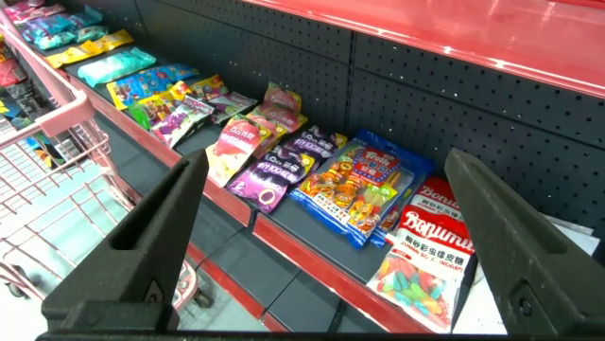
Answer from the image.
Looking at the spot at pixel [65, 58] and the spot at pixel [129, 259], the camera sits closer to the spot at pixel [129, 259].
Between the spot at pixel [342, 144] and the spot at pixel [125, 160], the one that comes first in depth is the spot at pixel [342, 144].
The estimated depth of the spot at pixel [198, 238] from the camera is 103.0 cm.
The estimated depth of the spot at pixel [330, 325] from the camera is 82.5 cm.
Looking through the camera, the spot at pixel [149, 96] is about 86.6 cm away.
